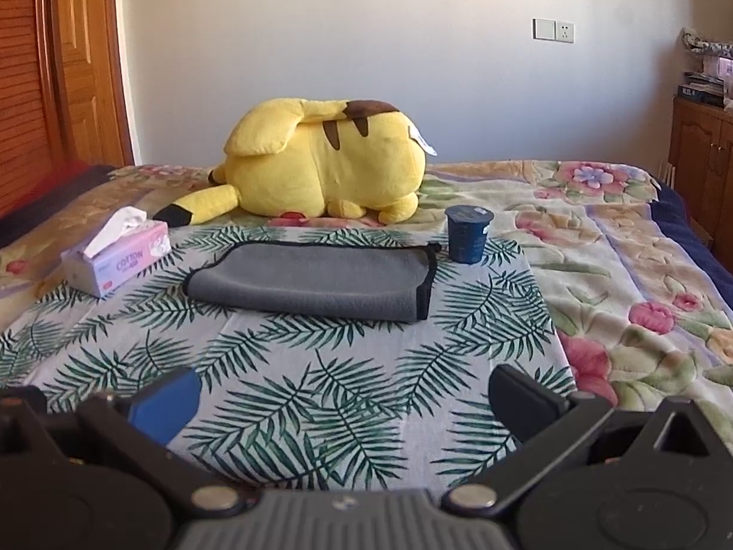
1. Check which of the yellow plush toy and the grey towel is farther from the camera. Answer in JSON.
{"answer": "yellow plush toy"}
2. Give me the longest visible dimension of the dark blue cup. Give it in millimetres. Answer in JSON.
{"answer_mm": 80}
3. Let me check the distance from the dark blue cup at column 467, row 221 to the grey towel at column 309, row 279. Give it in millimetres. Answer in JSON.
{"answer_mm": 218}
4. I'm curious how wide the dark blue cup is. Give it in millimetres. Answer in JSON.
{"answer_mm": 52}
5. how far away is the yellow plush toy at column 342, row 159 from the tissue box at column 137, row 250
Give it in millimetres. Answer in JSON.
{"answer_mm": 384}
